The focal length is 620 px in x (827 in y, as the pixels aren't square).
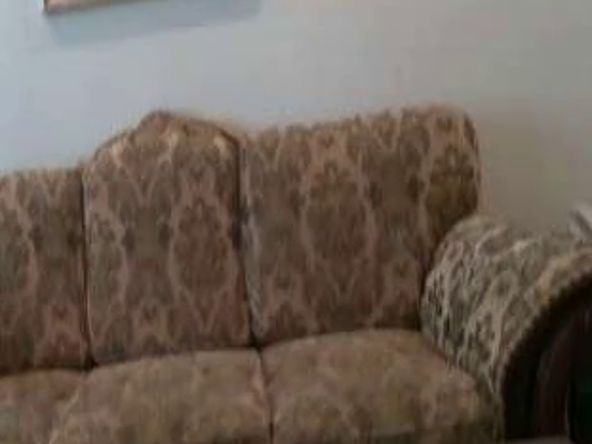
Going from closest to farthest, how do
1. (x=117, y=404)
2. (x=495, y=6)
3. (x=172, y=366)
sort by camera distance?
1. (x=117, y=404)
2. (x=172, y=366)
3. (x=495, y=6)

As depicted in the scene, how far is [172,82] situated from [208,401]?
3.478 ft

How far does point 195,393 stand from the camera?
1528mm

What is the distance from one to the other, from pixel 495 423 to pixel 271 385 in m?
0.527

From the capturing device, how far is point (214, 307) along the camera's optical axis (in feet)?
6.364

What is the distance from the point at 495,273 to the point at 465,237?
282mm

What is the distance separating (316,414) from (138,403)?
17.40 inches

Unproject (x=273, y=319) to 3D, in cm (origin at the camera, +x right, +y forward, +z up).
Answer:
(-7.6, 193.9, -22.8)

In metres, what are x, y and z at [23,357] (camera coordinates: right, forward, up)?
(-0.875, 1.848, -0.321)

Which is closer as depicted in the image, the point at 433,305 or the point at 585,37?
the point at 433,305

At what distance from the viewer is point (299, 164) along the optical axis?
199.4 cm

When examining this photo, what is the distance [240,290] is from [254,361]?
206 mm

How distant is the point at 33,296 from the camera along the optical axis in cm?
187.9

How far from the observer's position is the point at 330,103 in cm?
229.5

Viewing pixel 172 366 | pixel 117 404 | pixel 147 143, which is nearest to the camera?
pixel 117 404

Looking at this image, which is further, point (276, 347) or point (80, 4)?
point (80, 4)

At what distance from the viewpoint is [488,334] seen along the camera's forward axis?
1.540 meters

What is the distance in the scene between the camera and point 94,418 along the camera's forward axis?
1430 mm

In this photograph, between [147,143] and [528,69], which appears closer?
[147,143]

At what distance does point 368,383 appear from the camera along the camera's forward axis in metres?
1.519

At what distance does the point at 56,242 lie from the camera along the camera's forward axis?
75.55 inches

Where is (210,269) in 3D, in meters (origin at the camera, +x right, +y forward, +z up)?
(-0.277, 1.957, -0.113)

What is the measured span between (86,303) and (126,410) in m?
0.552
